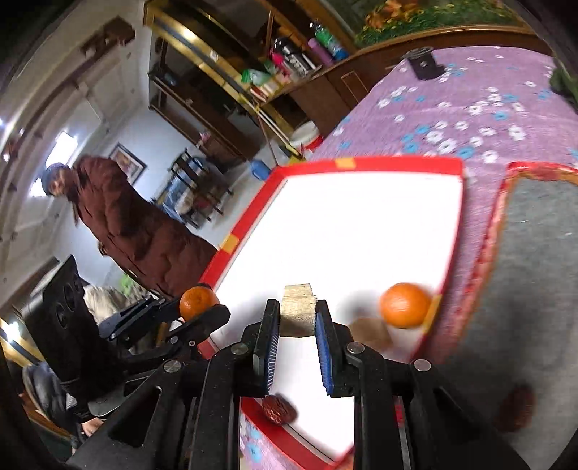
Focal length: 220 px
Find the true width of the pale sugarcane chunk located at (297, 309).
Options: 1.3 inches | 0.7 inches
0.7 inches
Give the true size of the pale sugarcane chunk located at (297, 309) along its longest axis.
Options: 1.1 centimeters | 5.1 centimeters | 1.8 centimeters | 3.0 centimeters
3.0 centimeters
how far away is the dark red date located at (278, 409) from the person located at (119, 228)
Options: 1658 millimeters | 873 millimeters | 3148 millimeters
873 millimeters
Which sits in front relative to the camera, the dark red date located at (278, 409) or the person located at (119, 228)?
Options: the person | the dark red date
the dark red date
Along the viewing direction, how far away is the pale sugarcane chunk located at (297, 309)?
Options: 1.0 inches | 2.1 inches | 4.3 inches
4.3 inches
